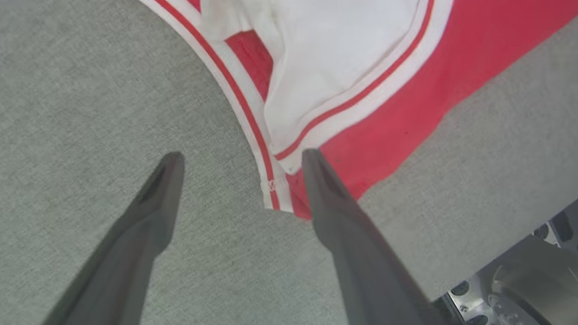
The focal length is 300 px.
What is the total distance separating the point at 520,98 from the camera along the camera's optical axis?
189 millimetres

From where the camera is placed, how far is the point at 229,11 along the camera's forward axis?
0.14m

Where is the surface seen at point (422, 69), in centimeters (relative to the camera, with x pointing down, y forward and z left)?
(-5.0, 16.0, -7.1)

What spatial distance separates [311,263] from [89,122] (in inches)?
6.06

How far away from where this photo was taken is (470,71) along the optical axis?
17.2cm

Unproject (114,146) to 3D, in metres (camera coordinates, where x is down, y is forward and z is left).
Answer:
(-0.009, 0.154, 0.096)

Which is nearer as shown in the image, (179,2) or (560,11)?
(179,2)

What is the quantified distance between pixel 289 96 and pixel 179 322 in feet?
0.51

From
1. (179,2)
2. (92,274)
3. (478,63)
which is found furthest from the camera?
(478,63)

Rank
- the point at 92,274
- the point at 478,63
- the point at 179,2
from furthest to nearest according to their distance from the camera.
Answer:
1. the point at 478,63
2. the point at 179,2
3. the point at 92,274

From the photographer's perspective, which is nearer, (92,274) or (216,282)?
(92,274)

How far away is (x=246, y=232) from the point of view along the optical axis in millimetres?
178

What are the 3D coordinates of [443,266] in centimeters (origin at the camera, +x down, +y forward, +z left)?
(6.9, 21.2, -10.3)

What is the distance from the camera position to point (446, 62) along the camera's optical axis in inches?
6.51

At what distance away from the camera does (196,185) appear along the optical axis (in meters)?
0.17

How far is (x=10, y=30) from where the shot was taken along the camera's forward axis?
13.4cm

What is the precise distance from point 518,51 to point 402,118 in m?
0.08

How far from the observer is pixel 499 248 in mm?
215

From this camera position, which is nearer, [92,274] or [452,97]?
[92,274]

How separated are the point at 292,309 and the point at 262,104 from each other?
133mm

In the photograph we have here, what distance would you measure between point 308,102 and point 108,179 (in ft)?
0.39

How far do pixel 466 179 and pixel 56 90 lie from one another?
0.25 m

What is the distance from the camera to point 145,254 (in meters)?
0.07
